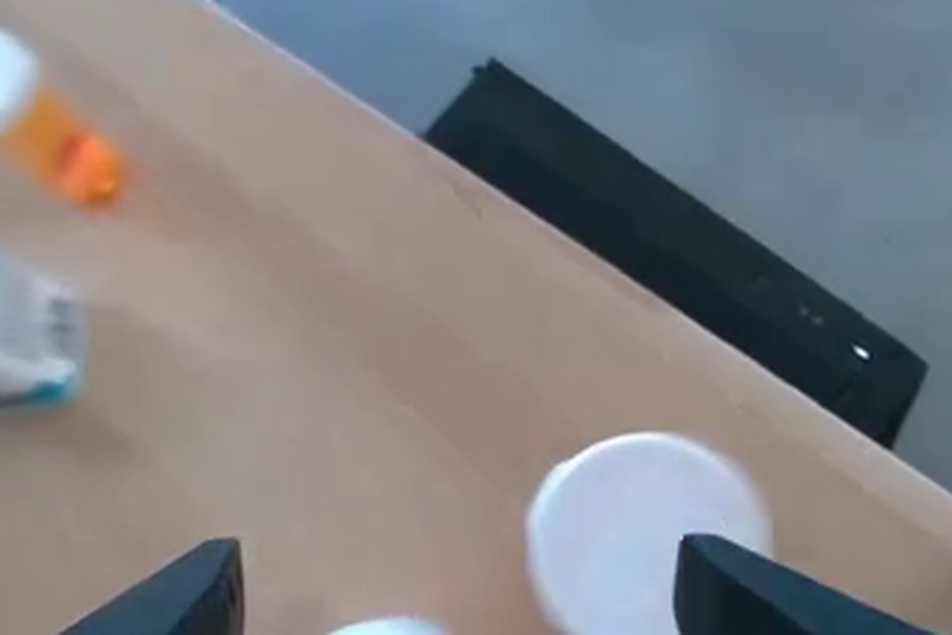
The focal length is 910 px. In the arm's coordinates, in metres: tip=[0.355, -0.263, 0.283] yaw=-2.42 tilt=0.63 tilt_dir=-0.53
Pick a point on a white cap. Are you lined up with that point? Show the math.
White cap: at (645, 490)
Spot straight below the gripper: (524, 595)
Gap right in the image ≈ 0.024 m
Gap up in the image ≈ 0.020 m
Image right, in the arm's axes = (cos(yaw), sin(yaw)) = (cos(-2.42), sin(-2.42)) = (-0.751, -0.661)
Image up, in the arm's axes = (-sin(yaw), cos(yaw)) = (0.661, -0.751)
Move = gap right × image right + gap up × image up = 0.024 × (-0.751, -0.661) + 0.020 × (0.661, -0.751) = (-0.005, -0.031) m
New position = tip + move = (0.355, -0.263) + (-0.005, -0.031) = (0.350, -0.294) m
Length of the move = √((-0.005)² + (-0.031)²) = 0.031 m
Lined up (within 0.02 m)? 0.031 ≥ 0.02, so no
